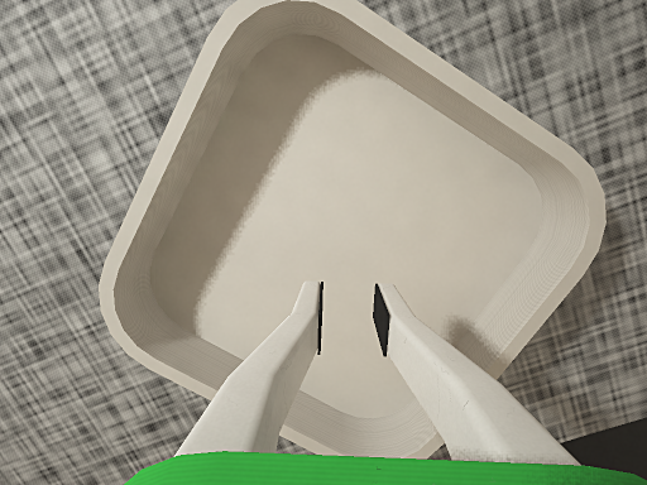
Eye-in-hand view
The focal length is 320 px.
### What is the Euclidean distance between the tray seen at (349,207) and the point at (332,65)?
About 0.074 metres.

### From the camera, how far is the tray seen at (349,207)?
Estimated at 0.178 metres.

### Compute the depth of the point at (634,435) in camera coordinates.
Around 1.027 metres.

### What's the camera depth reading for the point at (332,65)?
Maybe 0.162 metres.

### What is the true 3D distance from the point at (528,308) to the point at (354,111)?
Roughly 0.135 metres.

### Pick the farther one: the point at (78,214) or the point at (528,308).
The point at (78,214) sits farther back.

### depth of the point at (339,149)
Somewhere near 0.171 metres.

